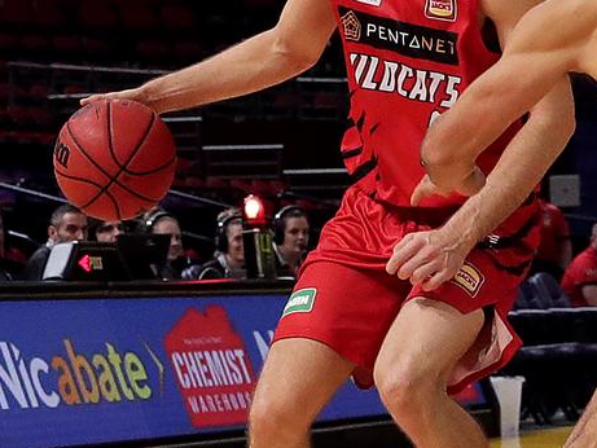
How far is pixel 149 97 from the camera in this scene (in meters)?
5.23

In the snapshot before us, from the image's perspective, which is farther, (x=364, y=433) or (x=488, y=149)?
(x=364, y=433)

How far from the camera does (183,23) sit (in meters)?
24.2

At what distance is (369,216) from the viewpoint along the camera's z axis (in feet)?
16.2

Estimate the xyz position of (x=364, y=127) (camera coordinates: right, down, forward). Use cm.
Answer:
(17, -25, 499)

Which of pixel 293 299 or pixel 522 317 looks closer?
pixel 293 299

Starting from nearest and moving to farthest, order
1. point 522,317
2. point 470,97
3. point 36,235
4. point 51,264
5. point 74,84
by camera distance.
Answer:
point 470,97 < point 51,264 < point 522,317 < point 36,235 < point 74,84

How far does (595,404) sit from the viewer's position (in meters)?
3.88

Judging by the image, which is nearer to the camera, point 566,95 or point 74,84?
point 566,95

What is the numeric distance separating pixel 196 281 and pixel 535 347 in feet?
10.6

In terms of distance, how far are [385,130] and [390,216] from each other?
22 cm

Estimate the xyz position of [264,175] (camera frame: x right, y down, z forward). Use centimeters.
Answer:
(-36, -52, 2073)

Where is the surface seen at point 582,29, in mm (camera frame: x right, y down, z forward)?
(584, -402, 3953)

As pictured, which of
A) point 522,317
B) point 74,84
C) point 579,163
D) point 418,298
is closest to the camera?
point 418,298

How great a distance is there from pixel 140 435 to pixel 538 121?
6.40m

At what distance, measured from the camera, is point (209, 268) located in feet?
42.2

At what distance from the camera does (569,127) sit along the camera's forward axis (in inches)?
175

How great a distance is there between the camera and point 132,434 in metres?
10.4

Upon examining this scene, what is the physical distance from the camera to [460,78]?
4832 millimetres

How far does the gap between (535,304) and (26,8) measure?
11.2 metres

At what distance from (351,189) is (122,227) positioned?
9.30 meters

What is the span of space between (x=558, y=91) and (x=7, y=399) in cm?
589

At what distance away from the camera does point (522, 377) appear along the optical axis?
1286cm
